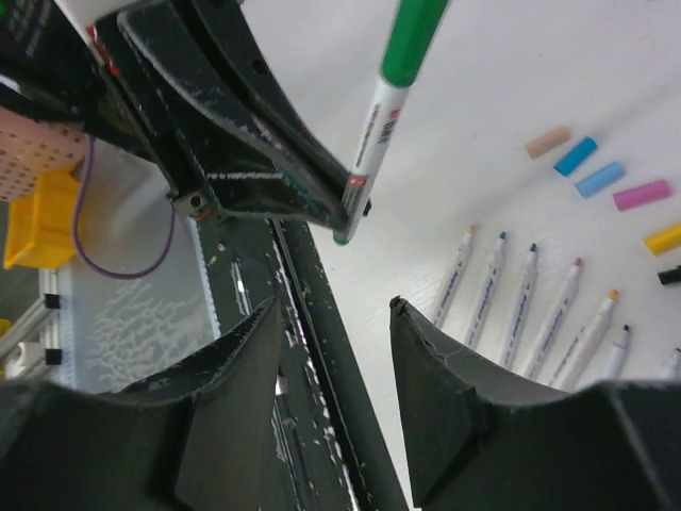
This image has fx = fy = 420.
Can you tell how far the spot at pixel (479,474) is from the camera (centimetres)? It's 6.2 centimetres away.
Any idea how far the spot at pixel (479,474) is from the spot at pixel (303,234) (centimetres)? It comes to 42.0 centimetres.
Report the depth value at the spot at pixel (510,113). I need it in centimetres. I'd estimate 35.0 centimetres.
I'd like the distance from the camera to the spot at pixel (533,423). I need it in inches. Approximately 1.8 inches.
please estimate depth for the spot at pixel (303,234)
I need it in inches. Somewhere near 18.6 inches.
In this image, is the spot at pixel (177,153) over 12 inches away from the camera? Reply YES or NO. NO.
